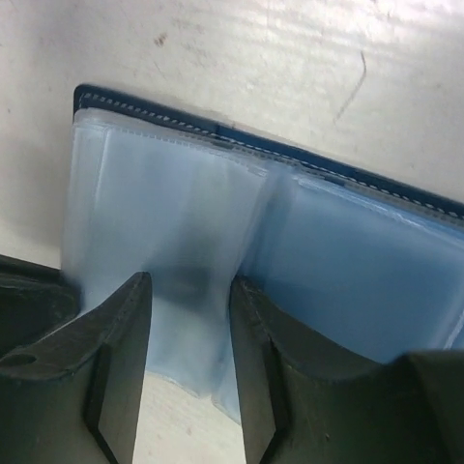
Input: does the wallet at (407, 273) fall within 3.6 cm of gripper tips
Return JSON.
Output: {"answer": false}
